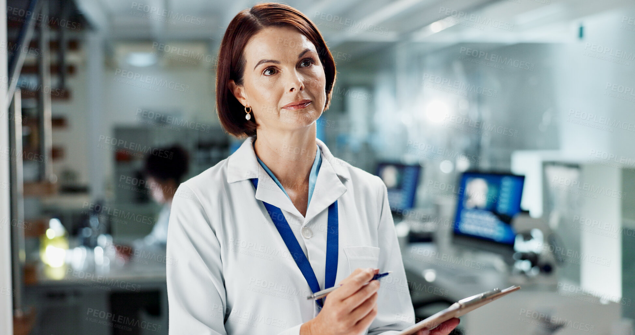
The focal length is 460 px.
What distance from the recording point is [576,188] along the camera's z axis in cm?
297

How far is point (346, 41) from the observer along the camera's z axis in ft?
21.0

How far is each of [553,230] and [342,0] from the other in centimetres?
319

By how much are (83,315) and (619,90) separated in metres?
4.21

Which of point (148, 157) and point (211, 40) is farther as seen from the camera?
point (211, 40)

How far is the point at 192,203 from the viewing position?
1.13 m

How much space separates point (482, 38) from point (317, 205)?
4.12 metres

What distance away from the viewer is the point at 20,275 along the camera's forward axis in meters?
2.16

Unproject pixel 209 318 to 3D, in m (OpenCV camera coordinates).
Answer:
(-0.26, 0.36, 1.09)

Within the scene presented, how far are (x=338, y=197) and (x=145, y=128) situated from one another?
589 centimetres

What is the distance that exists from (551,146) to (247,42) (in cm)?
325

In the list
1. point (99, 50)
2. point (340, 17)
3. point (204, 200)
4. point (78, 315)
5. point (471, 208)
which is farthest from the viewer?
point (99, 50)

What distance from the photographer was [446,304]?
10.8ft

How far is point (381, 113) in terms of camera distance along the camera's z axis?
665 cm

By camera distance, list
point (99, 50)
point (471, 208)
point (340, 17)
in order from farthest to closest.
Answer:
point (99, 50) > point (340, 17) > point (471, 208)

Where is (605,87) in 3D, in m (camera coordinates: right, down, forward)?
(1.83, -0.51, 2.92)

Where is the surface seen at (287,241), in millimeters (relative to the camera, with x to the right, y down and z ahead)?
(-76, 189, 1169)

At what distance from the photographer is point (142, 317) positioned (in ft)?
11.9

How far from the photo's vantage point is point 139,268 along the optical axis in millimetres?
3396

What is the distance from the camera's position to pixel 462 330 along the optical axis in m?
2.99

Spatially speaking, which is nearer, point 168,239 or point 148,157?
point 168,239

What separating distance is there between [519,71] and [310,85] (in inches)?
139

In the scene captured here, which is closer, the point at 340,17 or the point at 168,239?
the point at 168,239
